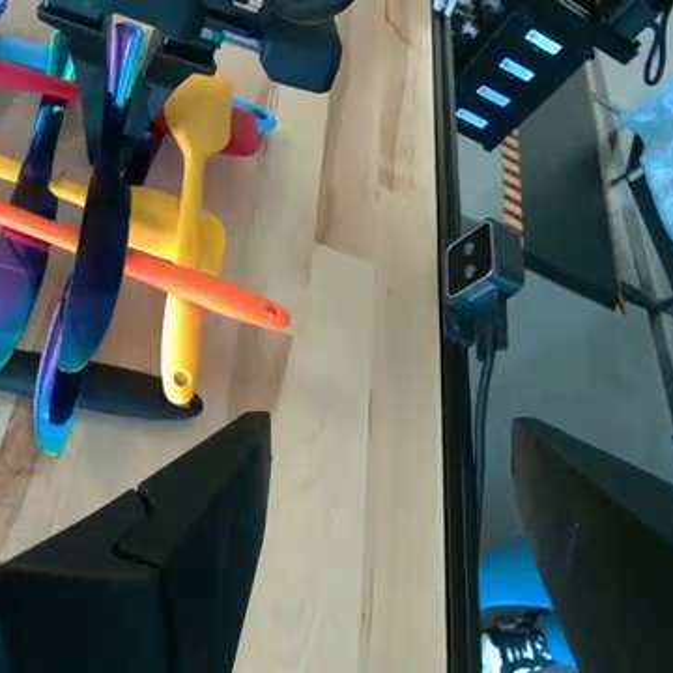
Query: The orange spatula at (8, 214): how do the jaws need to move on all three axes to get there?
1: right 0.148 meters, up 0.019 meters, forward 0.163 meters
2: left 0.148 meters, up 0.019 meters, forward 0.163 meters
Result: 2
